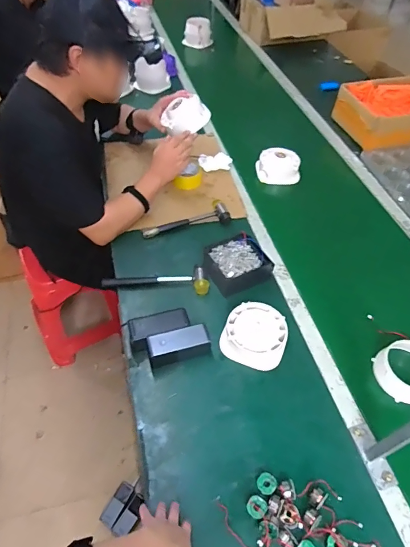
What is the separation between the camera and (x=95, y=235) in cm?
96.9

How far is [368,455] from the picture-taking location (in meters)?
0.69

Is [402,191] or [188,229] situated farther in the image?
[402,191]

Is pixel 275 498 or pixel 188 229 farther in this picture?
pixel 188 229

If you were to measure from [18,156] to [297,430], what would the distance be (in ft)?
3.23

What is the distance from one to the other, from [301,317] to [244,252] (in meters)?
0.21

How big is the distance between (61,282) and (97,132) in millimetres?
511

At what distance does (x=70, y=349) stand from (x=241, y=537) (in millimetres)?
1158

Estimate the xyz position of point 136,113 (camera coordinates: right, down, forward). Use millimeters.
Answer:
(-219, -511, 1205)

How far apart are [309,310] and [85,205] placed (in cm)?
77.1

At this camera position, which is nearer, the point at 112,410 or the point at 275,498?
the point at 275,498

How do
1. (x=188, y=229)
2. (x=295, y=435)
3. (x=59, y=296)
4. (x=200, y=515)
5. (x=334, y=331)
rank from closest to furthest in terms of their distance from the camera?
1. (x=200, y=515)
2. (x=295, y=435)
3. (x=334, y=331)
4. (x=188, y=229)
5. (x=59, y=296)

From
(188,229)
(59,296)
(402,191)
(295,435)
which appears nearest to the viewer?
(295,435)

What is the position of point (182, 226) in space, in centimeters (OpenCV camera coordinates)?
(-6.3, -13.2, 106.1)

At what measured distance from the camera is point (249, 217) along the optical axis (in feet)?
3.58

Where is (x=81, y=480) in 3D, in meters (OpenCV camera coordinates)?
(-0.407, 0.681, 1.240)

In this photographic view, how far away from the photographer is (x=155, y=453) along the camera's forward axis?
0.68 m

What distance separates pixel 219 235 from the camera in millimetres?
1055

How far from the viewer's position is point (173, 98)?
106.1 cm

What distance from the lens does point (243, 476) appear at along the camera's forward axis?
655 millimetres

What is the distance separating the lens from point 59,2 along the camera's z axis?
0.82 meters

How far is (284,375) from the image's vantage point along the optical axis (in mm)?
782

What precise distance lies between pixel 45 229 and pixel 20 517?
0.89 meters
